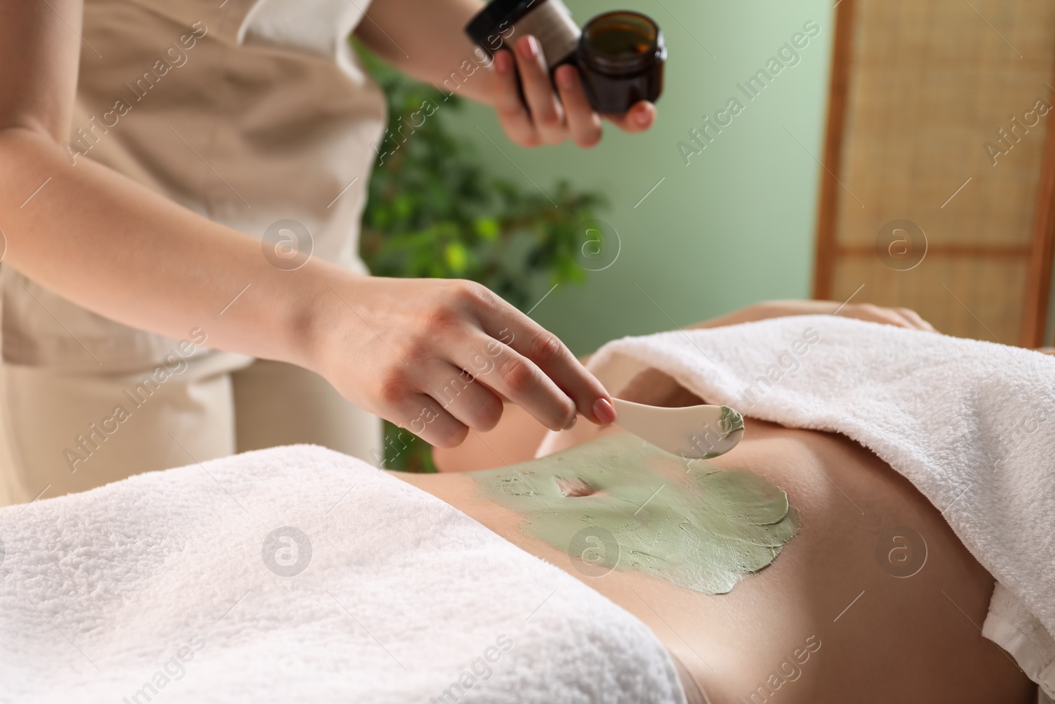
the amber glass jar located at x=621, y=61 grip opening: 3in
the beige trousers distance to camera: 47in
